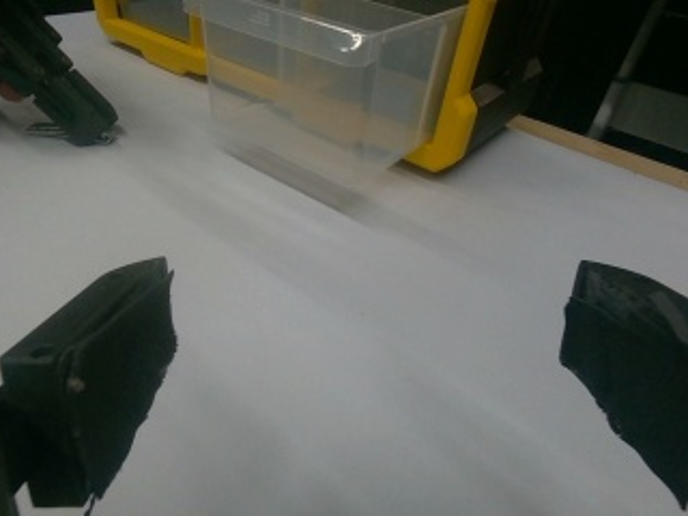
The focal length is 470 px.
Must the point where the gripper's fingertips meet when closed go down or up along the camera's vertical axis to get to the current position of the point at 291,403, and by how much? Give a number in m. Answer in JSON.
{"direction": "down", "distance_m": 0.047}

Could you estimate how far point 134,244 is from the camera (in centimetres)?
22.7

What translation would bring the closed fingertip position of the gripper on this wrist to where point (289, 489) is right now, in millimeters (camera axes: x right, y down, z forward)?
(-20, 66, 33)

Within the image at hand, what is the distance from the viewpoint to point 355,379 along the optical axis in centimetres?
18.2

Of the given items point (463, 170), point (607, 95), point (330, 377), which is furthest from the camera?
point (607, 95)

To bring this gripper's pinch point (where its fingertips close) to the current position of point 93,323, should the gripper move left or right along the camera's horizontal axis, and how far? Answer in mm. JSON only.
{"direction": "left", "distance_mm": 40}

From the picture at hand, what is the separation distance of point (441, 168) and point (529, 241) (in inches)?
2.83

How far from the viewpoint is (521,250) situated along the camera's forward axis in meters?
0.27

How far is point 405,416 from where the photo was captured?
0.17 metres

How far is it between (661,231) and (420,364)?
8.12 inches

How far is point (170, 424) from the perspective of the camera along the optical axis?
0.16m

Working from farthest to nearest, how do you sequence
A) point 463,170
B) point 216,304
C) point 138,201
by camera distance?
point 463,170 > point 138,201 > point 216,304

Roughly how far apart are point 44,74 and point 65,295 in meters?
0.16

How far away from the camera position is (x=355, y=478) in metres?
0.15

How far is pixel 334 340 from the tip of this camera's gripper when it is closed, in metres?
0.09

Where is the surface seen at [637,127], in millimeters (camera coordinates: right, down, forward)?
(887, -395, 1456)

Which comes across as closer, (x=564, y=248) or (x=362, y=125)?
(x=362, y=125)

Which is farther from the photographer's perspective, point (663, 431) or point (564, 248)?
point (564, 248)

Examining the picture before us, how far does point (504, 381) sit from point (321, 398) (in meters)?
0.07

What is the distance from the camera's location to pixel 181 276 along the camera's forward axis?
0.703 ft

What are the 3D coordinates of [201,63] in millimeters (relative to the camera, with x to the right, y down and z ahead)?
(-122, -166, 391)

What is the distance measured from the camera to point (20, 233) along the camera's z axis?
0.22 metres

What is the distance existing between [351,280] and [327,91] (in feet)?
0.30

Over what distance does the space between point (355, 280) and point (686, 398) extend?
0.546ft

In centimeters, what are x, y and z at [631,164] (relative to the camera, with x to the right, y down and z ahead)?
(24.7, -8.1, 41.4)

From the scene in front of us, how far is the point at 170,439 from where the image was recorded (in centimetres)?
15.2
